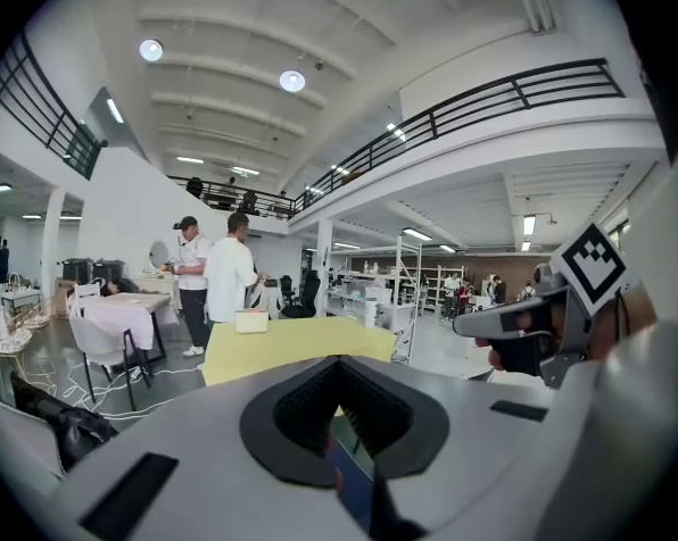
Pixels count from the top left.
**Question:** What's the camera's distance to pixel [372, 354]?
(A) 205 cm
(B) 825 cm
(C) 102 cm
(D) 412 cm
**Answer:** (C) 102 cm

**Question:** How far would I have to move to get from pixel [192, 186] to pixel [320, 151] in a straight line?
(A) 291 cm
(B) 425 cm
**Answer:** (B) 425 cm

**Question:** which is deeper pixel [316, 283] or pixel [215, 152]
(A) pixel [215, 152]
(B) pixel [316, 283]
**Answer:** (A) pixel [215, 152]

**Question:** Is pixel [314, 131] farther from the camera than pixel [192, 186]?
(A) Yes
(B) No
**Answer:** (A) Yes

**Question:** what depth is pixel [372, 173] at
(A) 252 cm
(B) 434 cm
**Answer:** (A) 252 cm

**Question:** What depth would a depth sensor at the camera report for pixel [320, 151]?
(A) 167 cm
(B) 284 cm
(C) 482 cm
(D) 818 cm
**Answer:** (C) 482 cm

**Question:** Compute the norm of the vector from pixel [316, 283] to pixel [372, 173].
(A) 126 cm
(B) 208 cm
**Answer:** (B) 208 cm

